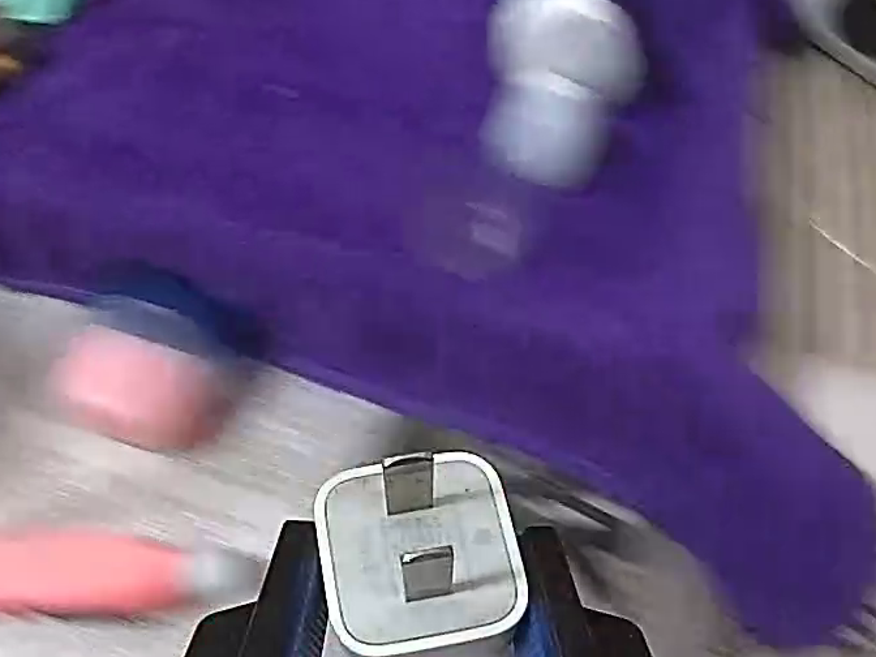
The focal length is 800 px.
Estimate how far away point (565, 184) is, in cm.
20.9
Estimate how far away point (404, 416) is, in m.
0.18
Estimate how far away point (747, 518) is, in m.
0.14
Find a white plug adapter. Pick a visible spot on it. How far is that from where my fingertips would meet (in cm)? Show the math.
Where the fingertips would meet: at (430, 566), depth ≈ 12.9 cm
White plug adapter: at (413, 536), depth ≈ 10.3 cm
Forward = object depth − fingertip depth = 10.3 − 12.9 = -2.6 cm
Right of the fingertips ≈ -0.2 cm
Down from the fingertips ≈ -1.1 cm
Total distance = √(forward² + right² + down²) = √((-2.6)² + (-0.2)² + (-1.1)²) = 2.8 cm
